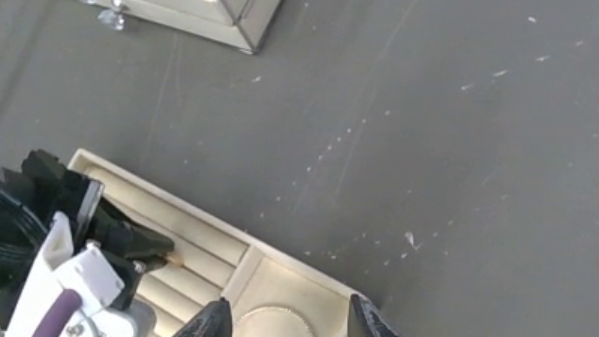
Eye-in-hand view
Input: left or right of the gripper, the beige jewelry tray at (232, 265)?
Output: left
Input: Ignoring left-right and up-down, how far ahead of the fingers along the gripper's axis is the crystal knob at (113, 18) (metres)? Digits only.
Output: 0.323
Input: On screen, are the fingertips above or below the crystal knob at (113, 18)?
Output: below
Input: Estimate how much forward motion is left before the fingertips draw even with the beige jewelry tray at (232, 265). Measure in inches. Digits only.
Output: 5.6
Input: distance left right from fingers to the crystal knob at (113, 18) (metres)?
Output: left 0.138
